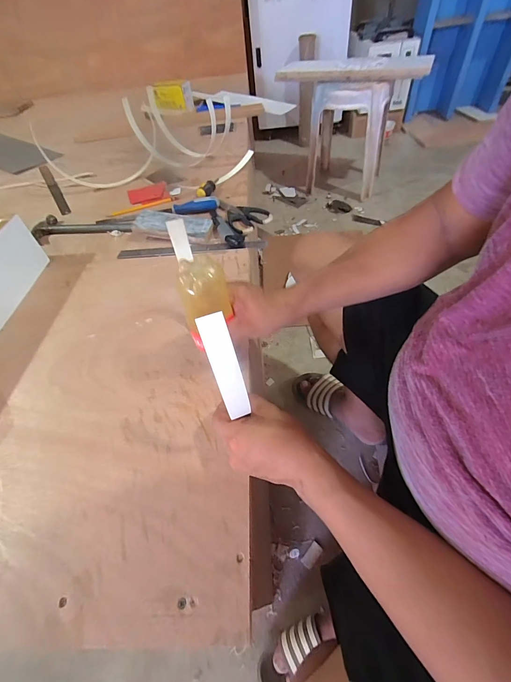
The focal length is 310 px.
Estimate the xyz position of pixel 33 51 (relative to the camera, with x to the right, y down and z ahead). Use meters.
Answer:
(-0.987, -1.290, 1.310)

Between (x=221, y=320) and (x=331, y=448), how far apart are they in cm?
61.2

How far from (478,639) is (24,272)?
2.611 feet

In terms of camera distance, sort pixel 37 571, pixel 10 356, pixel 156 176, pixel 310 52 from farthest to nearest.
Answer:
1. pixel 310 52
2. pixel 156 176
3. pixel 10 356
4. pixel 37 571

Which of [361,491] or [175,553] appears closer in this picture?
[361,491]

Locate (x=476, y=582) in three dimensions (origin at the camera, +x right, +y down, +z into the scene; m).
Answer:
(0.169, 0.183, 0.252)

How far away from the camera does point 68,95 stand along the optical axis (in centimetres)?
146.2

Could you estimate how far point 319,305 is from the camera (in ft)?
1.37

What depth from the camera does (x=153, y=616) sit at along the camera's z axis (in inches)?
12.22

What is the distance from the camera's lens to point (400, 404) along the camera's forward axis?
0.30 meters

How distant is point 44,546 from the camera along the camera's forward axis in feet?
1.16

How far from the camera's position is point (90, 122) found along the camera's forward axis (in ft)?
3.96

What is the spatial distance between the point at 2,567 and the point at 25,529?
0.115 feet

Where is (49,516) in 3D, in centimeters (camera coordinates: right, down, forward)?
(-23.8, 20.0, 37.2)

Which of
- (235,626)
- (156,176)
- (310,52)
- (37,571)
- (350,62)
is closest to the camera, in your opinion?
(235,626)

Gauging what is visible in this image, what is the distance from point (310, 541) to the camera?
66.0 centimetres

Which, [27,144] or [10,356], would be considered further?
[27,144]

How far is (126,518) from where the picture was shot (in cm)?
36.3

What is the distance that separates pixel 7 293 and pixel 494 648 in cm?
76.8

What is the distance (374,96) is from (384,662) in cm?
143.3

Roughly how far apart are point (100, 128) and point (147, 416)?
1.27 metres

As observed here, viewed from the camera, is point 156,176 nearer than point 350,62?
Yes

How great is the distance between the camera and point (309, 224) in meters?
1.30
